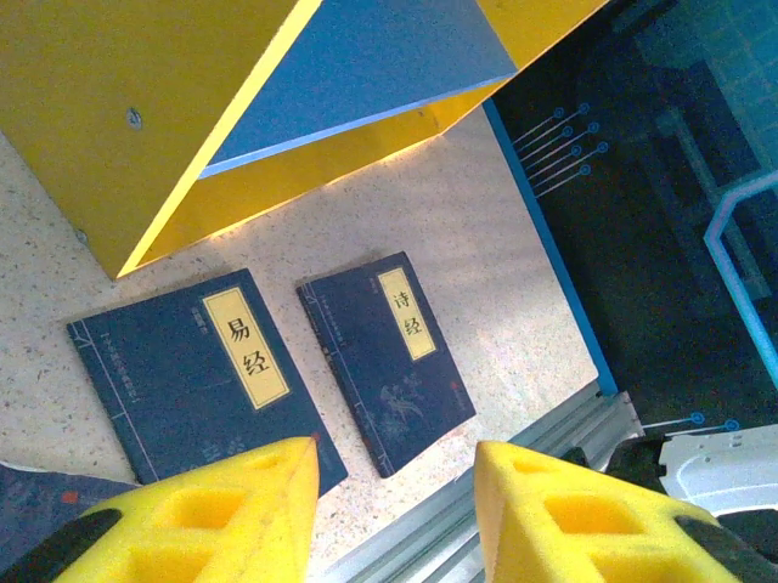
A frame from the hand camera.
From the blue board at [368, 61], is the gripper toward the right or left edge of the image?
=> right
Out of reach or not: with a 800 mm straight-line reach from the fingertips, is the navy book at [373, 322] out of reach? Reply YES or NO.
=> NO
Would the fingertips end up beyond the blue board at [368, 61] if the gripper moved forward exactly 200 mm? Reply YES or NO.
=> NO
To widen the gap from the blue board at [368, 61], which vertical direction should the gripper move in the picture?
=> down
